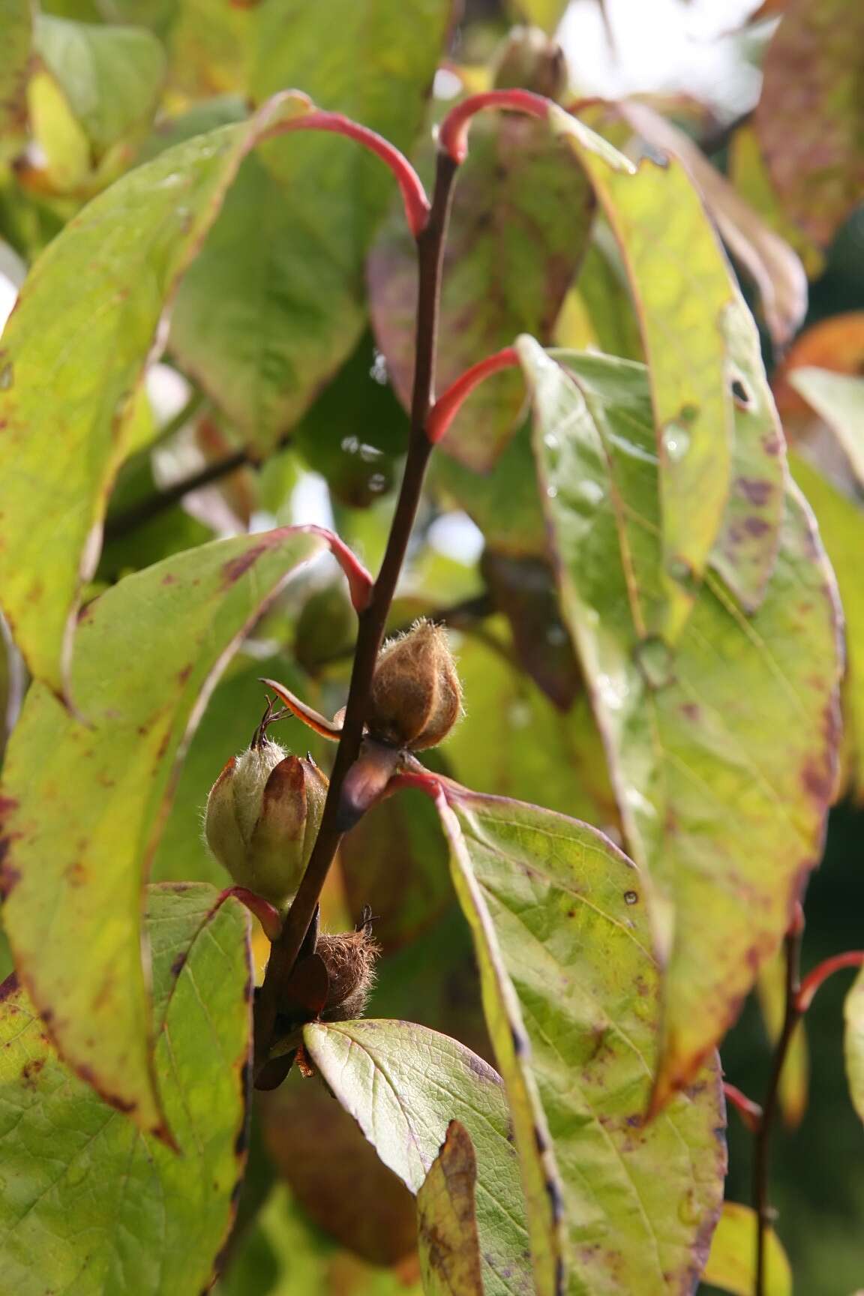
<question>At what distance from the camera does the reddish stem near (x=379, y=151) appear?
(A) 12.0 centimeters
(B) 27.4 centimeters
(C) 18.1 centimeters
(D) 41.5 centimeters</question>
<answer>B</answer>
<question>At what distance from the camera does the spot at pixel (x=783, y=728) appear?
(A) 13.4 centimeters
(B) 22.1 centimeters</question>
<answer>B</answer>
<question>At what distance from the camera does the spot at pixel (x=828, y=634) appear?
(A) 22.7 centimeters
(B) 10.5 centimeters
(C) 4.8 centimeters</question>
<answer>A</answer>
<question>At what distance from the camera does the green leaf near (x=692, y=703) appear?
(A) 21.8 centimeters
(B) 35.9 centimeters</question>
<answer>A</answer>
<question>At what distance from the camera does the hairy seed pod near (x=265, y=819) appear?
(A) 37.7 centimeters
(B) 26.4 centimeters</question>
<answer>B</answer>
